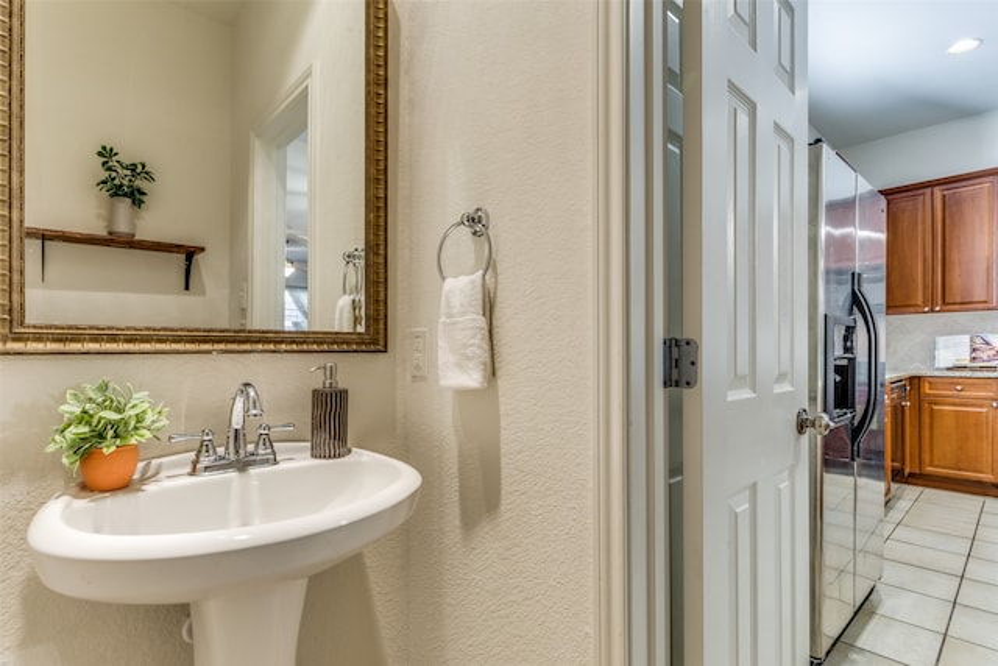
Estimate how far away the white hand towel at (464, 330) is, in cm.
106.4
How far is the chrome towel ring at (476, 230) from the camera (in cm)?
110.8
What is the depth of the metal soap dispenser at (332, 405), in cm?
113.5
